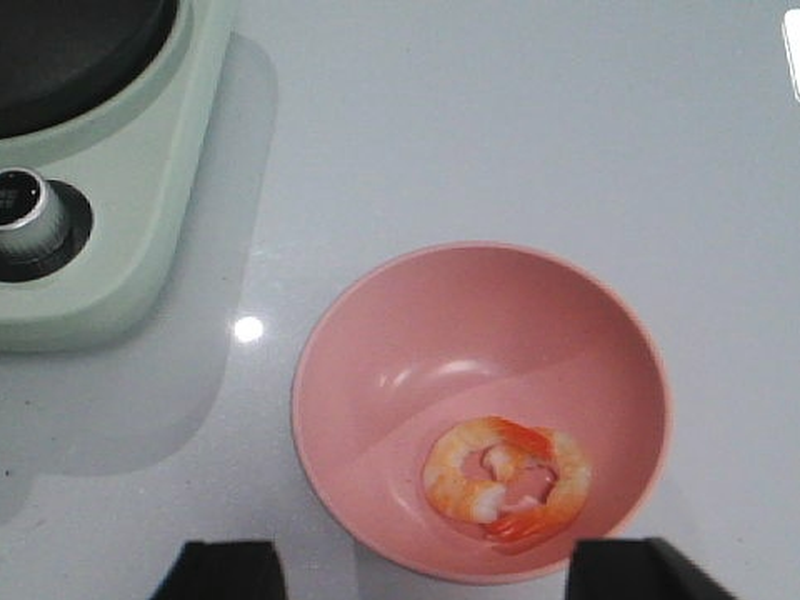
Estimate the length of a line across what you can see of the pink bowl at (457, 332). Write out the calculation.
Real size: about 13.3 cm
Edge pixels: (330, 510), (629, 311)
Size in pixels = sqrt((629 - 330)^2 + (510 - 311)^2) = 359 px
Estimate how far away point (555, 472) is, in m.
0.32
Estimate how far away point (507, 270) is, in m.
0.32
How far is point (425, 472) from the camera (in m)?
0.33
